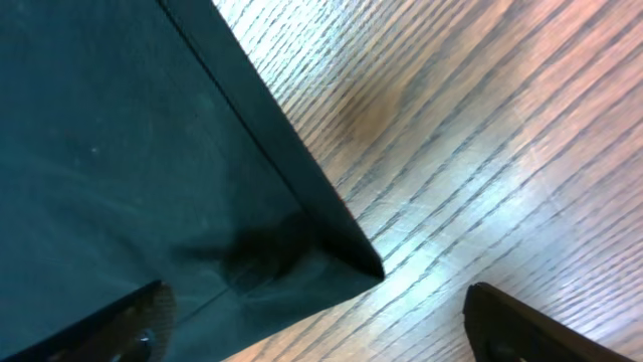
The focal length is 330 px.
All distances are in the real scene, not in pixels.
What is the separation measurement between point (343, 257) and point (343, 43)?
0.302ft

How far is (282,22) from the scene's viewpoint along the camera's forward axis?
0.122m

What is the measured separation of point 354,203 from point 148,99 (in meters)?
0.097

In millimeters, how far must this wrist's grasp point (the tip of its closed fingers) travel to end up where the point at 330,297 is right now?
62

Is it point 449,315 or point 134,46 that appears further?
point 449,315

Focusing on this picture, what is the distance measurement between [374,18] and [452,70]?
0.116 feet

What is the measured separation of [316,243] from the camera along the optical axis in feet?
0.492

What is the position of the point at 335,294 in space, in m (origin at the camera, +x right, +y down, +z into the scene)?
(0.008, 0.054, 0.152)

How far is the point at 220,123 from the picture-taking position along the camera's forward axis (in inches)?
5.35

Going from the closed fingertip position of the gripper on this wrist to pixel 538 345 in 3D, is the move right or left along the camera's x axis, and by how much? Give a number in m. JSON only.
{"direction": "right", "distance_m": 0.044}

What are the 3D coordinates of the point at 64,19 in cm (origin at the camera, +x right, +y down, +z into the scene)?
(-10.0, -6.3, 12.7)

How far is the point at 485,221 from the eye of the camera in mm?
141

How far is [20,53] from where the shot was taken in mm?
133

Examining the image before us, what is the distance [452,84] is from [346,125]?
0.142ft

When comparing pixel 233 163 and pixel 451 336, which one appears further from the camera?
pixel 451 336

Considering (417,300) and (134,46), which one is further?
(417,300)

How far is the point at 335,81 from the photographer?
12.7cm

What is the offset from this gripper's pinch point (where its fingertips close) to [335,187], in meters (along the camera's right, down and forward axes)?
(0.007, -0.031, 0.047)

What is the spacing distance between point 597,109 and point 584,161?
21 millimetres

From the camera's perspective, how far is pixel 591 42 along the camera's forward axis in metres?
0.116

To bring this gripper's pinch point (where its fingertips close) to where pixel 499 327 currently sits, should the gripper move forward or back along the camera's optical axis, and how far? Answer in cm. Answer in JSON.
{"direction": "back", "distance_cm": 1.8}

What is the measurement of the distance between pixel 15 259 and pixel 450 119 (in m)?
0.223

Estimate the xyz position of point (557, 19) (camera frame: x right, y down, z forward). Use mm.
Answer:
(85, -57, 115)

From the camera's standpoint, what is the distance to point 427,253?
14.9 cm

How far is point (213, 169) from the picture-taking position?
14.3 cm
